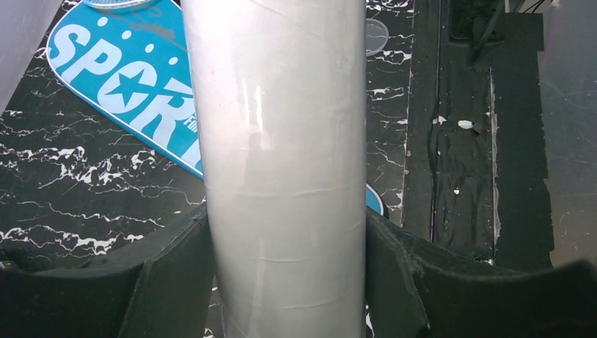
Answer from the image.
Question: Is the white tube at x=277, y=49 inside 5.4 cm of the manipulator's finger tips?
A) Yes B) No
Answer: B

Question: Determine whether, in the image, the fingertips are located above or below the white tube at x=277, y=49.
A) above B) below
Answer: B

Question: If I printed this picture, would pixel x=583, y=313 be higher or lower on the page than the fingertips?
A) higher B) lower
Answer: B

